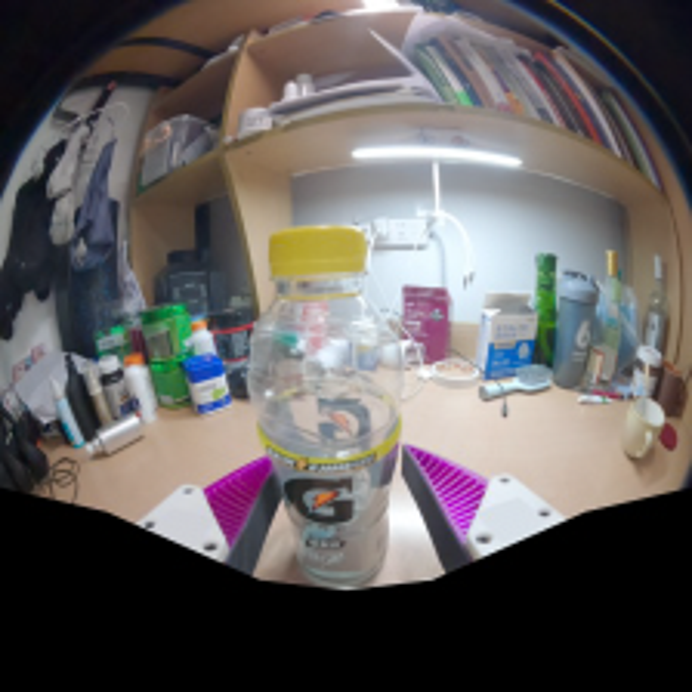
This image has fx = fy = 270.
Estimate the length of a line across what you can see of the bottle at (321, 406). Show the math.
True size ≈ 5.2 cm
Endpoints: (254, 406), (396, 406)
Size in the image = 396 - 254 = 142 px
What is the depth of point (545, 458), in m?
0.245
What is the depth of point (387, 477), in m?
0.109
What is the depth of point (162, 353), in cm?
37.2
